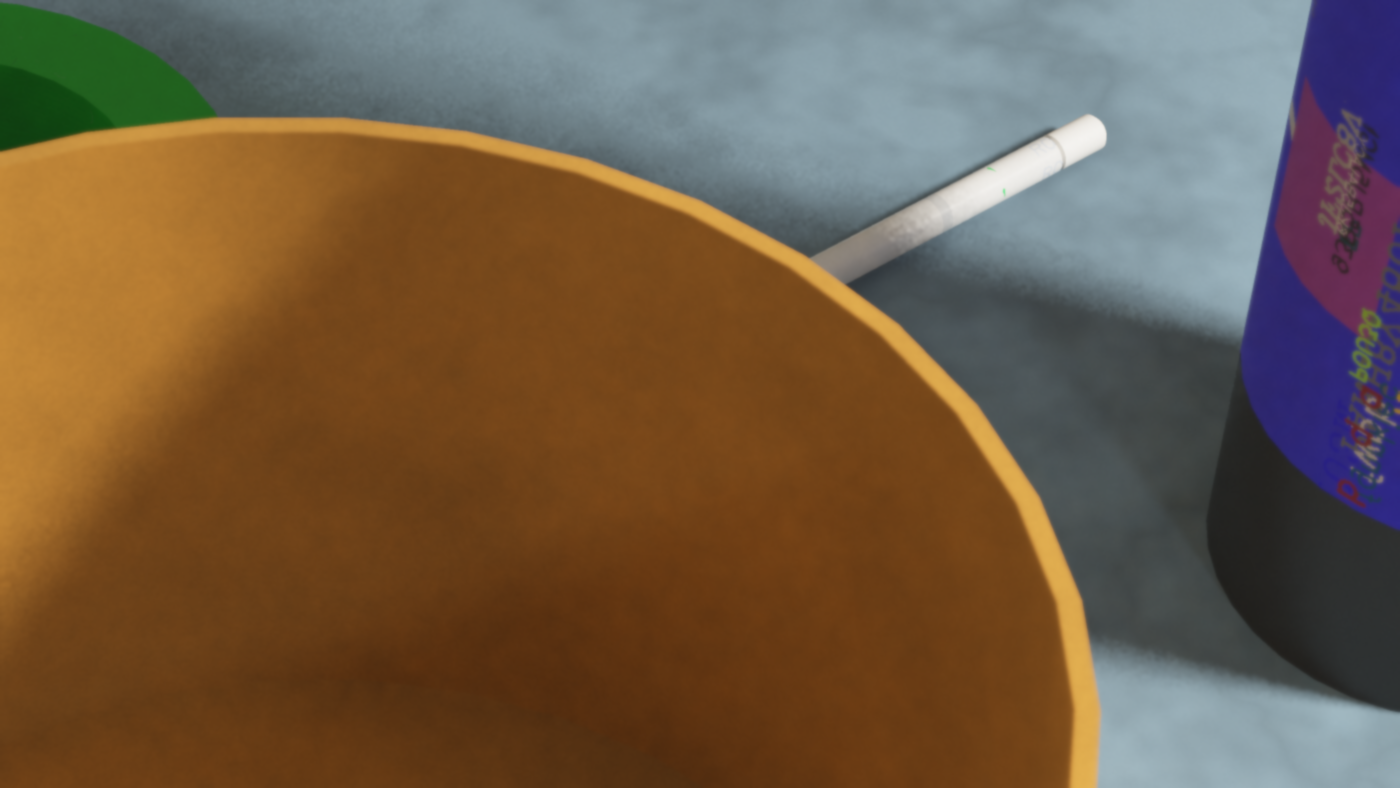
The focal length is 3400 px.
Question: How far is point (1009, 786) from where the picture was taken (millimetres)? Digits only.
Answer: 437

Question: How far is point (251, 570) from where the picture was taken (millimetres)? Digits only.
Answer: 523

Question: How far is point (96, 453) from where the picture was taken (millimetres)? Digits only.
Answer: 498

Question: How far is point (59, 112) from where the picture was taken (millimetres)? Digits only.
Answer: 581

